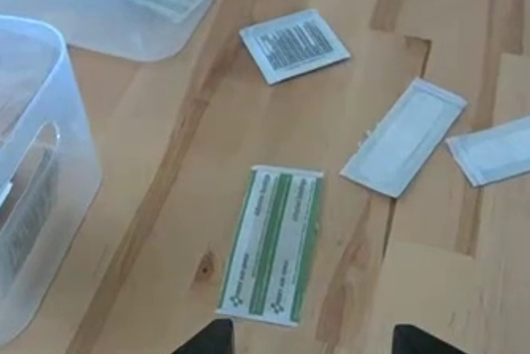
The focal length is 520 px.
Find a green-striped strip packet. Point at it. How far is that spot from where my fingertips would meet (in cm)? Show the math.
Where the fingertips would meet: at (320, 345), depth ≈ 11.0 cm
Green-striped strip packet: at (272, 264), depth ≈ 25.6 cm
Forward = object depth - fingertip depth = 25.6 - 11.0 = 14.6 cm
Right of the fingertips ≈ -1.0 cm
Down from the fingertips ≈ -1.5 cm
Straight-line distance = √(forward² + right² + down²) = √(14.6² + (-1.0)² + (-1.5)²) = 14.7 cm
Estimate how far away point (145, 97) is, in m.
0.314
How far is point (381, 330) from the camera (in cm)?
23.7
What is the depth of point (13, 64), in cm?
25.8
